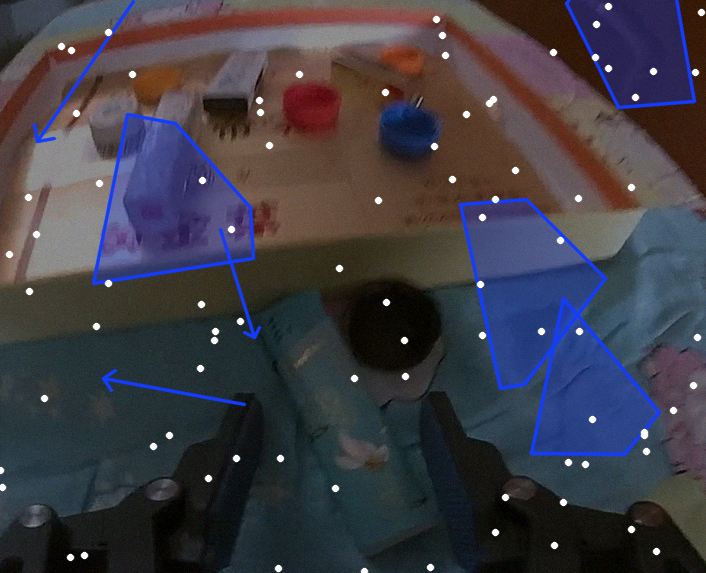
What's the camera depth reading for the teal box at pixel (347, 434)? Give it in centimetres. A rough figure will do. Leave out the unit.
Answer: 12
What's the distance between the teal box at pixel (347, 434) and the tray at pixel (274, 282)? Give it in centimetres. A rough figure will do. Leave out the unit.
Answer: 5
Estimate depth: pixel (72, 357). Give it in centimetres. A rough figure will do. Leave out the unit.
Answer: 13
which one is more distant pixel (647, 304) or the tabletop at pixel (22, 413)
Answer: pixel (647, 304)
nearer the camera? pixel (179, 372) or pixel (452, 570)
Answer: pixel (452, 570)
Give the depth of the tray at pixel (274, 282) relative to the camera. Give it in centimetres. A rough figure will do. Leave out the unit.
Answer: 14
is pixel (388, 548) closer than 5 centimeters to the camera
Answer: no
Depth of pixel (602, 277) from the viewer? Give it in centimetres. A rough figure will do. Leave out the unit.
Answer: 17
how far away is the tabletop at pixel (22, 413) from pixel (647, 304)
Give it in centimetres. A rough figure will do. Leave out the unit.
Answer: 25
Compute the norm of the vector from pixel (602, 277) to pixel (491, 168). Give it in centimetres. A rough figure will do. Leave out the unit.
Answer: 8
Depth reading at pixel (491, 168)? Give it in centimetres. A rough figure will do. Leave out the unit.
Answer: 21
